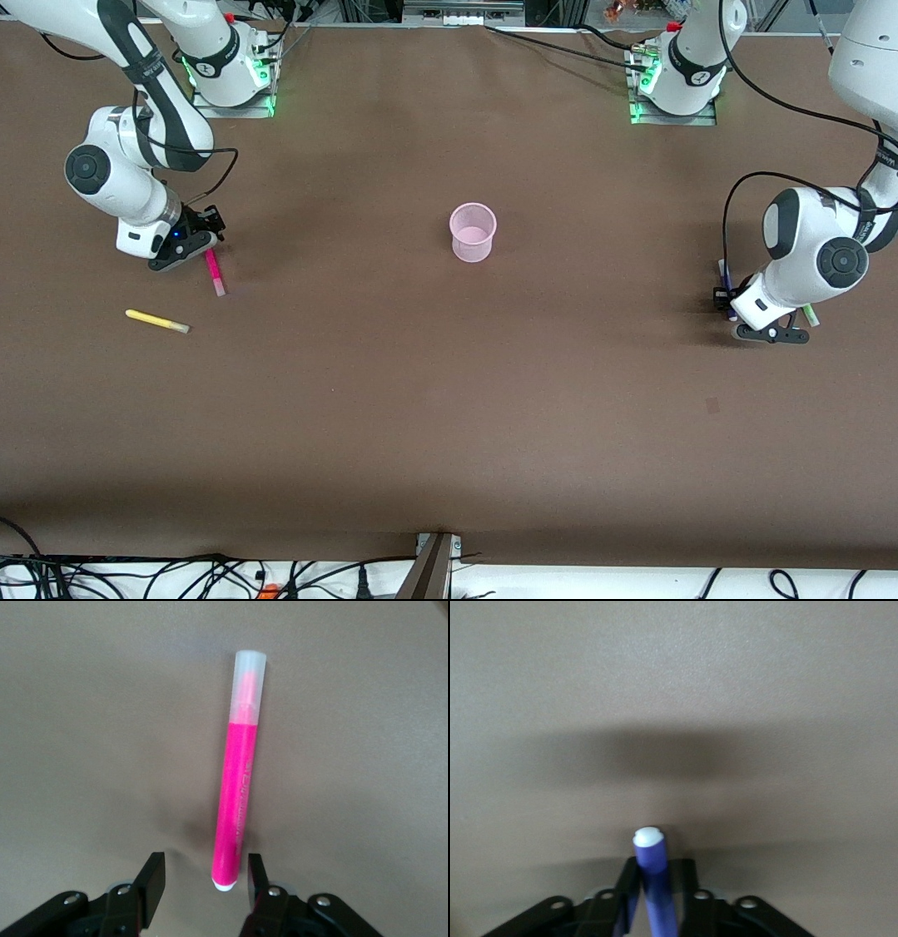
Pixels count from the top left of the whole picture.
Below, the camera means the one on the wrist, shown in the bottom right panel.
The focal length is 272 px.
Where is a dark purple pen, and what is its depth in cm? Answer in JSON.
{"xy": [653, 871], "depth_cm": 13.5}
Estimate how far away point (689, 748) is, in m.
0.13
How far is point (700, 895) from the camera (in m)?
0.12
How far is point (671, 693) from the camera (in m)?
0.12
